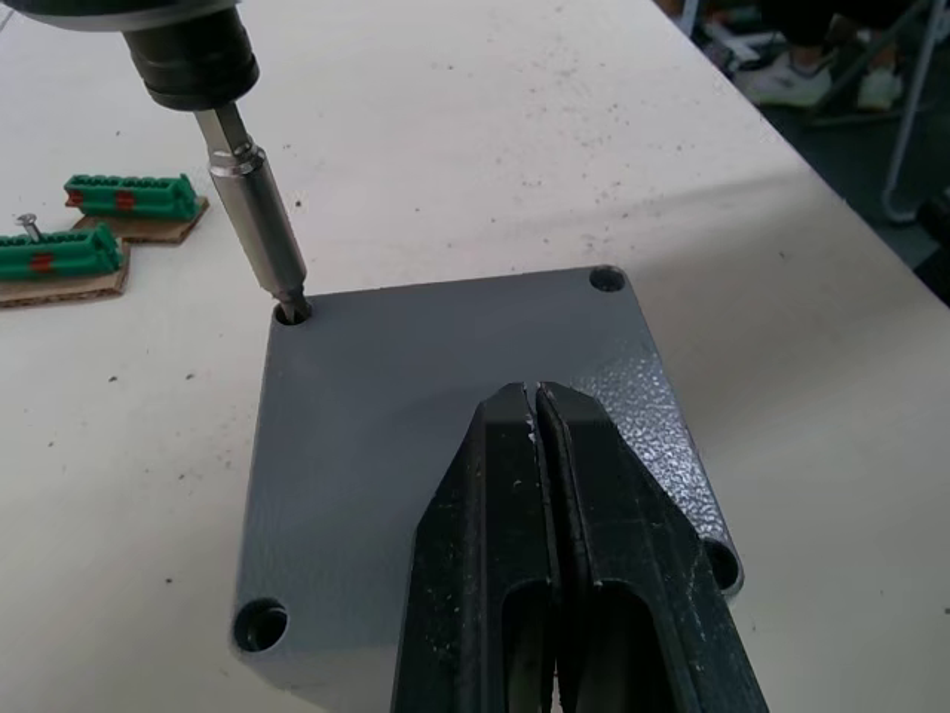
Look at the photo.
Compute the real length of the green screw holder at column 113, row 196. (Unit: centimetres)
5 centimetres
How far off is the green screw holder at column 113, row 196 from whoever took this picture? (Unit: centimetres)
22 centimetres
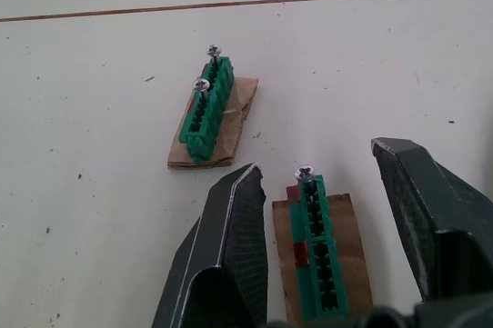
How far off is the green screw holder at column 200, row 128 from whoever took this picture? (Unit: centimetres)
12 centimetres
